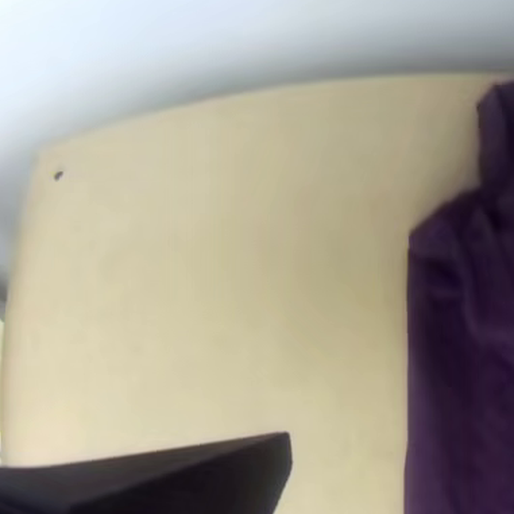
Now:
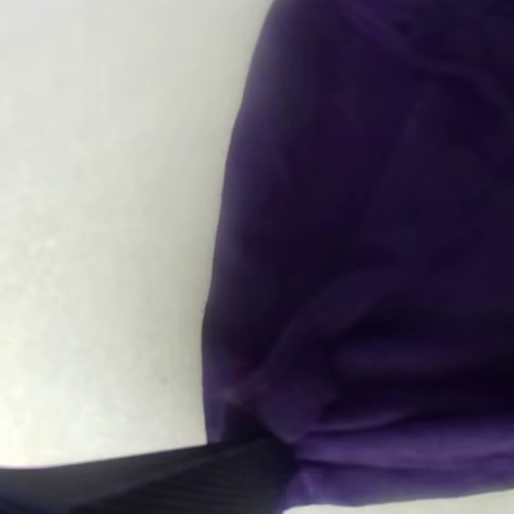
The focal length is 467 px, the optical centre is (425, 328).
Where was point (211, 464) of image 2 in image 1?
on the gripper
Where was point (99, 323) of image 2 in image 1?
out of view
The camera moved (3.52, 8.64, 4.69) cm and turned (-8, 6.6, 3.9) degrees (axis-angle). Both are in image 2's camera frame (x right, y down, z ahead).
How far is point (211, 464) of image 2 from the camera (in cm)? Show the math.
Match in image 1: it moves with the camera, so can't triangulate
Depth by eye: about 7.1 cm
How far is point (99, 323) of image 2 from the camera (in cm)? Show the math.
Match in image 1: out of view, so can't triangulate
Depth by eye: about 11.3 cm
